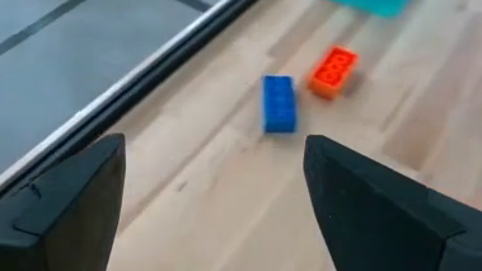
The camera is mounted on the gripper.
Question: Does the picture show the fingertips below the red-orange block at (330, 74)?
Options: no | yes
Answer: yes

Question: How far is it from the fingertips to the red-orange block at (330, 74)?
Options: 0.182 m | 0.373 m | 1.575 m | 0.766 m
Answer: 0.373 m

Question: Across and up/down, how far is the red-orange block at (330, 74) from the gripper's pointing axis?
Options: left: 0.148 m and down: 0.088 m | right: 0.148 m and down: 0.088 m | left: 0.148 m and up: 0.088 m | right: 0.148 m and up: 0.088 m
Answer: right: 0.148 m and down: 0.088 m

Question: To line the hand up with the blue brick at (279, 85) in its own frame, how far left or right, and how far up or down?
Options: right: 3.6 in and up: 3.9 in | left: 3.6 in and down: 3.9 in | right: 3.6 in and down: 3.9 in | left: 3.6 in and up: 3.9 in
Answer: right: 3.6 in and down: 3.9 in

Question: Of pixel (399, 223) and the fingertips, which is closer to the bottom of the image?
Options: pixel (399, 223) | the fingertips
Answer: pixel (399, 223)

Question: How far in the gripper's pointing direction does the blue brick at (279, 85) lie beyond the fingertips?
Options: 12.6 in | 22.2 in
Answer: 12.6 in

